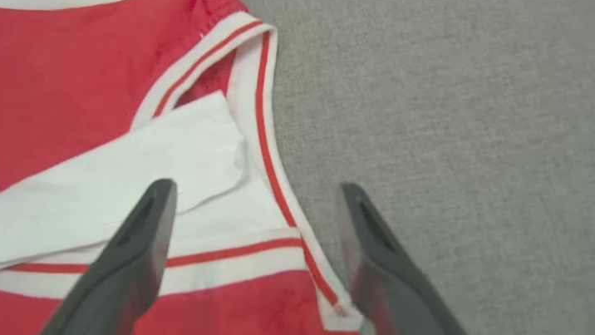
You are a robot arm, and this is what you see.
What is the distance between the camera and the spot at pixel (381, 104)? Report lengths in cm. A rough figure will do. 18
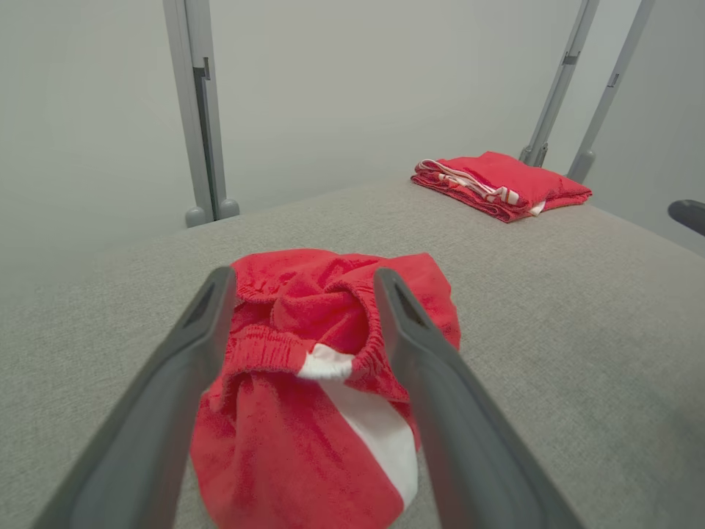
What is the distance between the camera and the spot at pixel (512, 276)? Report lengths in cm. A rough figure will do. 37
